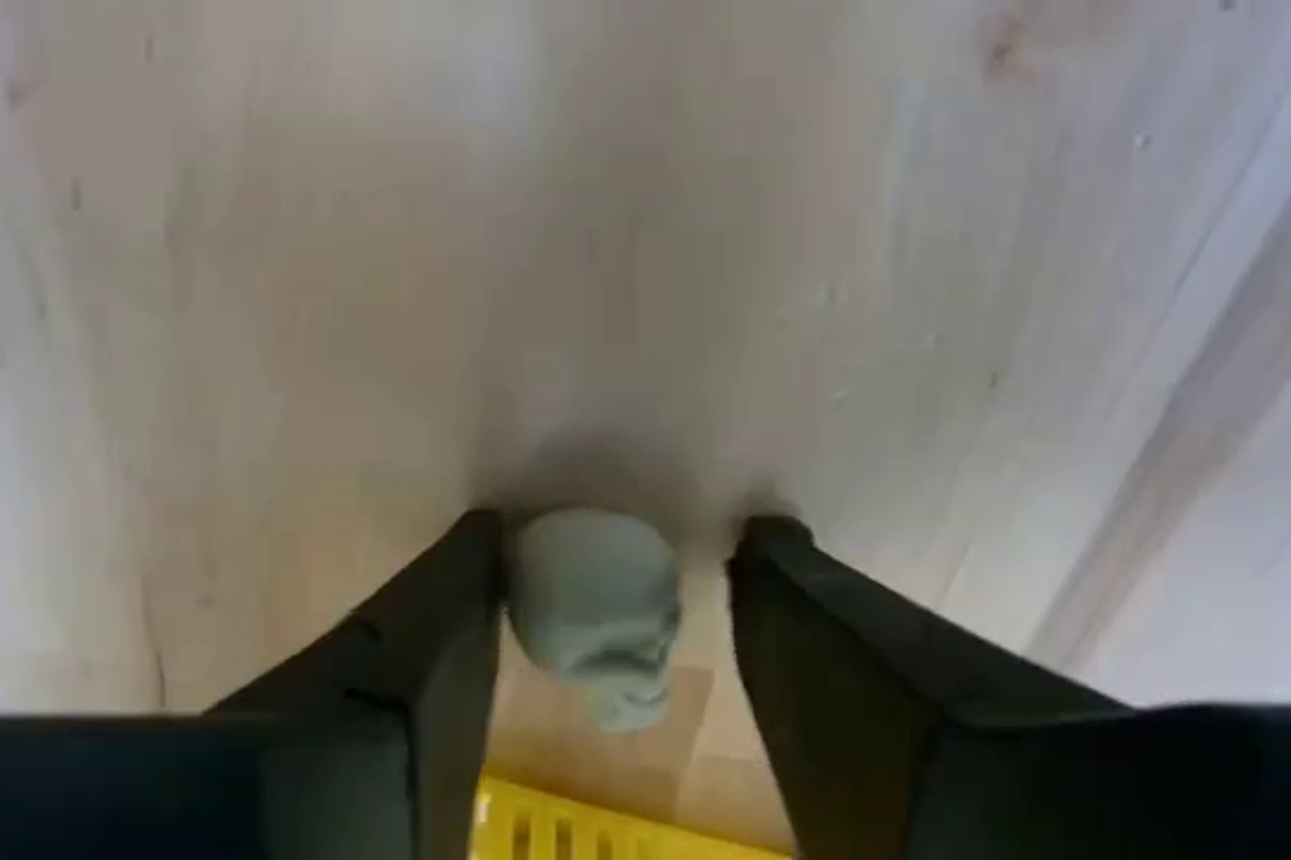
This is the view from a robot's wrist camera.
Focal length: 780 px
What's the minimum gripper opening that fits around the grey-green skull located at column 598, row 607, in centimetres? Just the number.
2.1

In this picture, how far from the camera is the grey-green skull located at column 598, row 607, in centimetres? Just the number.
9.2

